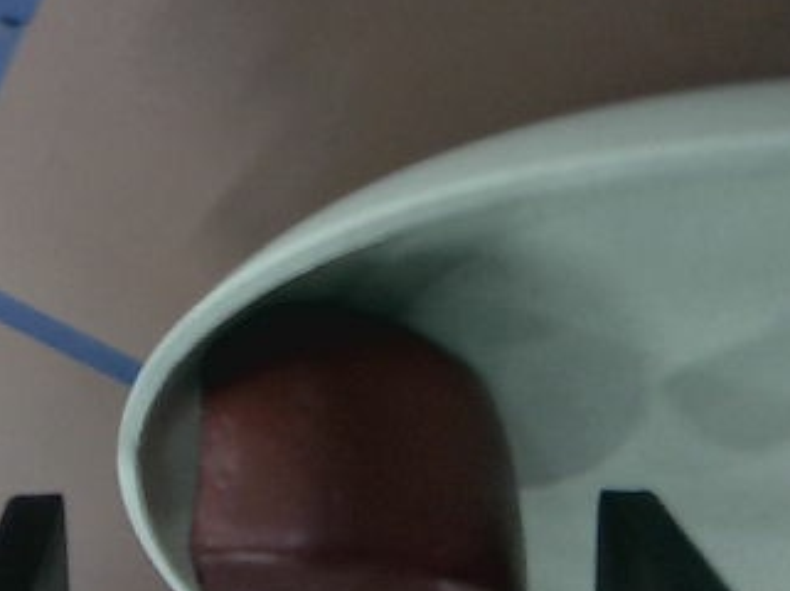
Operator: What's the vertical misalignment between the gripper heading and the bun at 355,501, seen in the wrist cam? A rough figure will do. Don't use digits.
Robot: two centimetres up
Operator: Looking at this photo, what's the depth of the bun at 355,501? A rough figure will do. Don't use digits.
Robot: thirteen centimetres
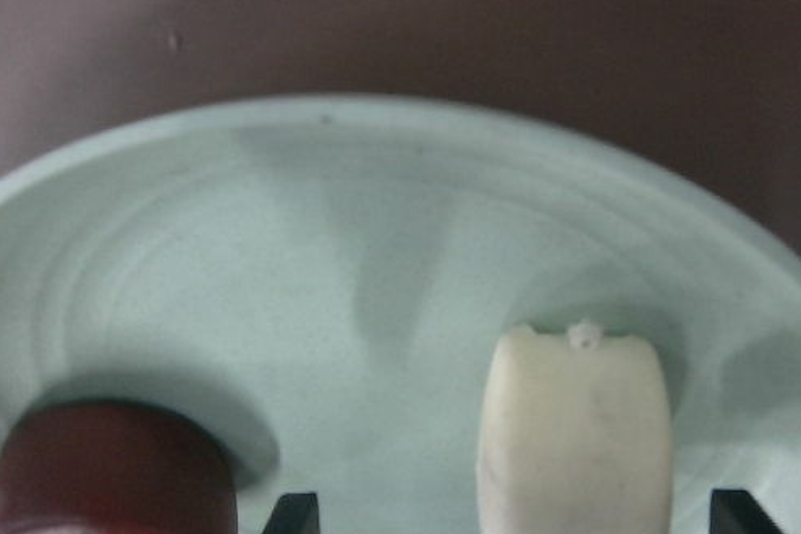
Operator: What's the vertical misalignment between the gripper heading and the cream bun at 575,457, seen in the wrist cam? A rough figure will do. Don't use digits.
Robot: two centimetres up
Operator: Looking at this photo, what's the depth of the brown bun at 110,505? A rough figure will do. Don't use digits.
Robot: fifteen centimetres
